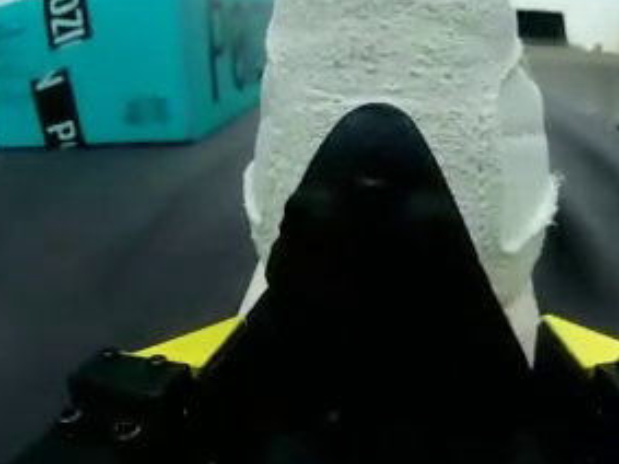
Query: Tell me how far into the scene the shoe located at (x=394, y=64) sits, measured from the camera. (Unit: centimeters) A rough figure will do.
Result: ~8cm
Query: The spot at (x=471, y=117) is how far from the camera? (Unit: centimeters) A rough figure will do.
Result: ~8cm
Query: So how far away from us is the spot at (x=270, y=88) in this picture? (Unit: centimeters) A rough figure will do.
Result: ~9cm
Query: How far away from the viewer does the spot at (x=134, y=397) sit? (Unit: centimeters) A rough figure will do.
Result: ~6cm
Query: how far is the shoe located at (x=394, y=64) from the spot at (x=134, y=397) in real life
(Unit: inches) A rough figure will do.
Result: ~3in
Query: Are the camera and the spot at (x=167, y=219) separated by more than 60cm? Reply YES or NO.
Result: NO
